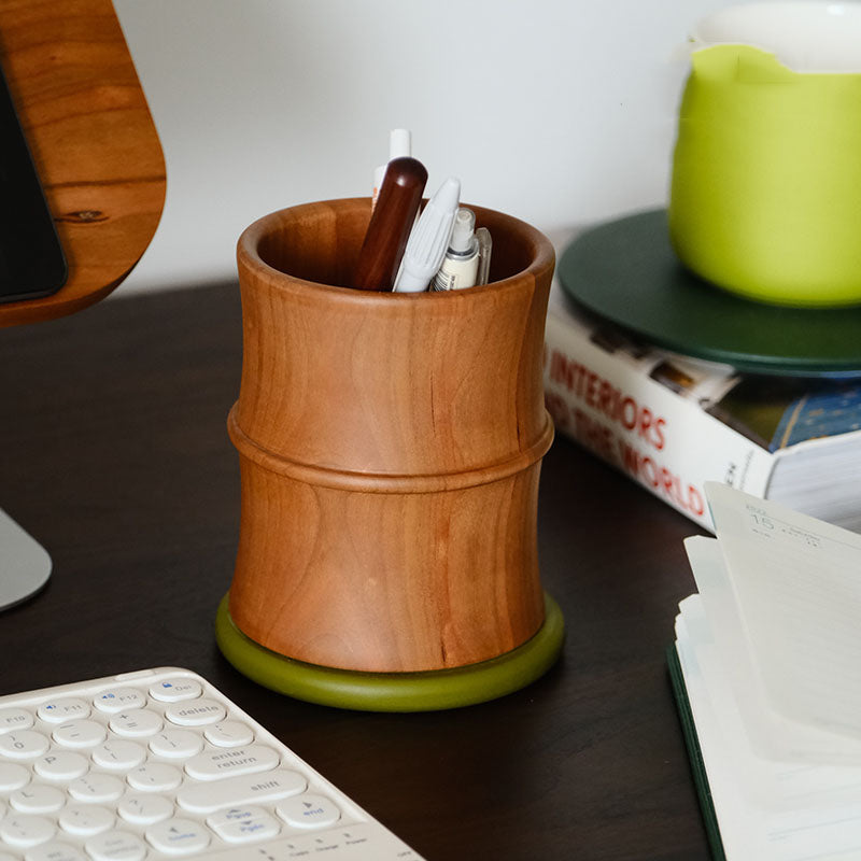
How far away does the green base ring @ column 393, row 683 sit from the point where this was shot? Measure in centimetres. around 50 centimetres
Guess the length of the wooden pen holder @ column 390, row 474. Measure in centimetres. around 13 centimetres
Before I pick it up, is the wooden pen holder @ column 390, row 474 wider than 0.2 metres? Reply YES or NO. NO
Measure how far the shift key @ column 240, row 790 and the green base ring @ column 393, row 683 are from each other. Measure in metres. around 0.06 metres
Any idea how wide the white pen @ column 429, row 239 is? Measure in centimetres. around 1 centimetre
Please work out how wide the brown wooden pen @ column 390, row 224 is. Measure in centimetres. around 1 centimetre
